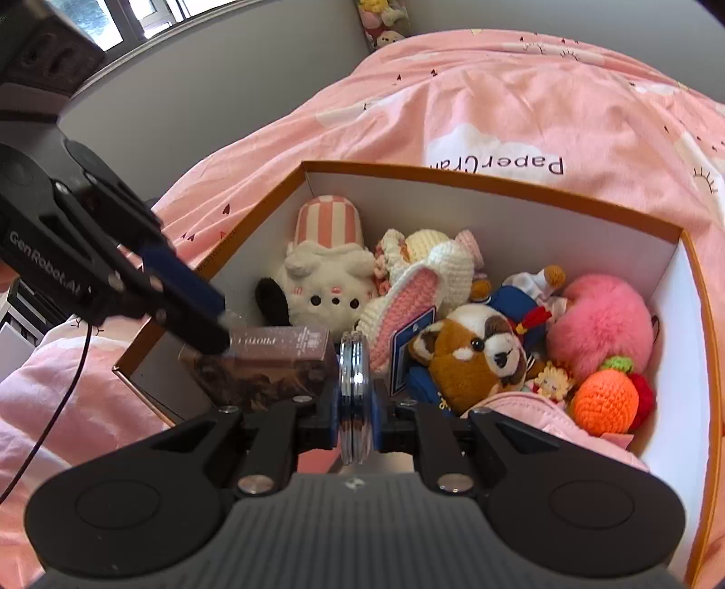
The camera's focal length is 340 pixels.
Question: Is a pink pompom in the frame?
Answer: yes

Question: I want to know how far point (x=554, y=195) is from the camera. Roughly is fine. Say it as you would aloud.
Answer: eighteen centimetres

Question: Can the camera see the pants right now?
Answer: no

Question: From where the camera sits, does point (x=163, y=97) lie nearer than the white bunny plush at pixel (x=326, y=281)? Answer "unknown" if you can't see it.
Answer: no

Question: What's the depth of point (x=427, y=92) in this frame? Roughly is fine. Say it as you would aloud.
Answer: thirty-eight centimetres

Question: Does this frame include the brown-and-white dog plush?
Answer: yes

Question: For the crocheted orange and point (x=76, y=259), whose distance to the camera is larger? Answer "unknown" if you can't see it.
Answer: the crocheted orange

